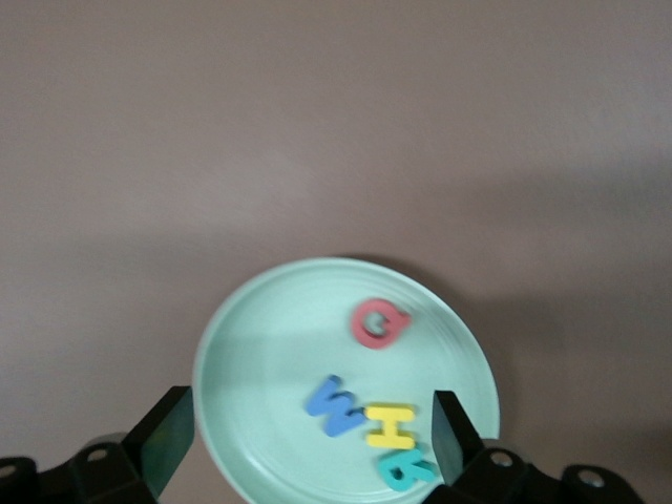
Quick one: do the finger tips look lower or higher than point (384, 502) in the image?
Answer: Higher
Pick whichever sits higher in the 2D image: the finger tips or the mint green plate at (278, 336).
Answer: The mint green plate at (278, 336)
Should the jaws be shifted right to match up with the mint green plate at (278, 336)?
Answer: Nope
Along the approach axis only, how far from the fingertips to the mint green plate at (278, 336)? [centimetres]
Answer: 12
